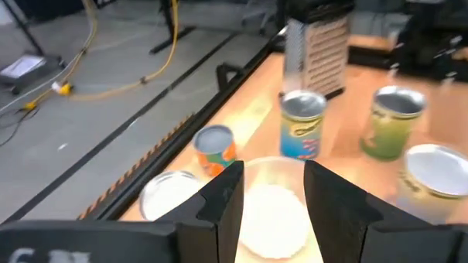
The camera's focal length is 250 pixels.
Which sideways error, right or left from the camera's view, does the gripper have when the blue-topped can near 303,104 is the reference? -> left
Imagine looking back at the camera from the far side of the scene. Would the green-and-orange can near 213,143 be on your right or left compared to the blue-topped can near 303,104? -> right
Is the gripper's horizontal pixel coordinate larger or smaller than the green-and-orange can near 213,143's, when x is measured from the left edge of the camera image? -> larger
